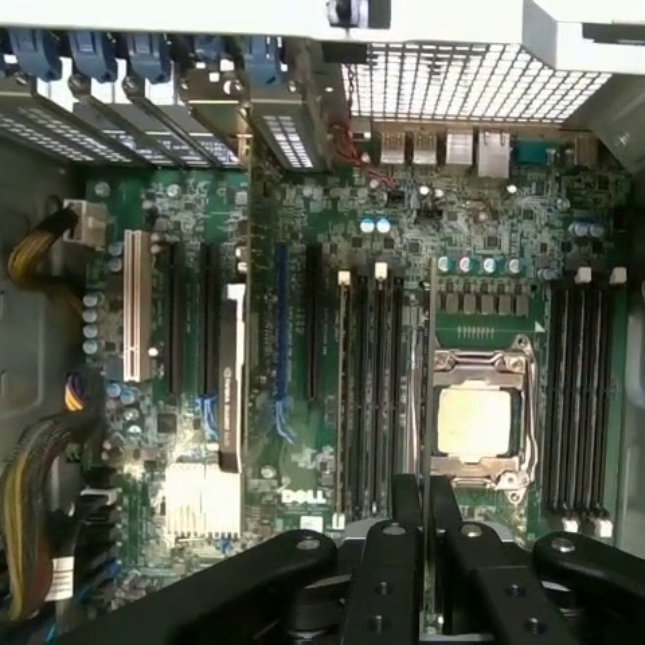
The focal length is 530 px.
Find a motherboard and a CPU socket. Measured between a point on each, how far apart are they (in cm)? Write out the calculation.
Motherboard: at (305, 339), depth ≈ 31.3 cm
CPU socket: at (484, 390), depth ≈ 31.0 cm
Gap across the image ≈ 10.9 cm
Depth gap = 31.3 − 31.0 = 0.3 cm
Straight-line distance = √(gap across the image² + depth gap²) = √(10.9² + 0.3²) = 10.9 cm
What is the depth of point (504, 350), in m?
0.313
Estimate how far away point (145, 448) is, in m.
0.314
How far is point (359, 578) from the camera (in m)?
0.088
